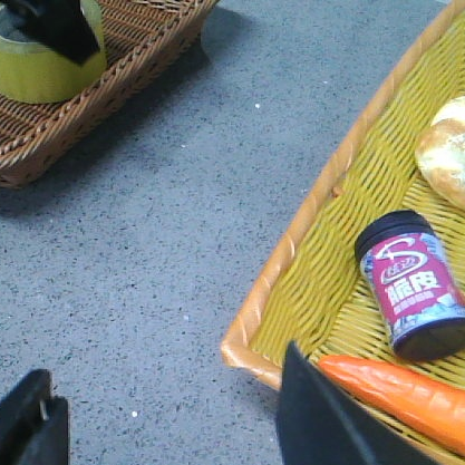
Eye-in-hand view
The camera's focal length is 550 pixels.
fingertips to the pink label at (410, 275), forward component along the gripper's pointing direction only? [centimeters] 18.9 cm.
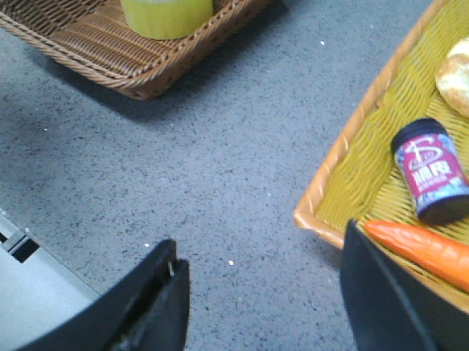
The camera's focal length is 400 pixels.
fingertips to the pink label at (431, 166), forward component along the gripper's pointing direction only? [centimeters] 19.1 cm.
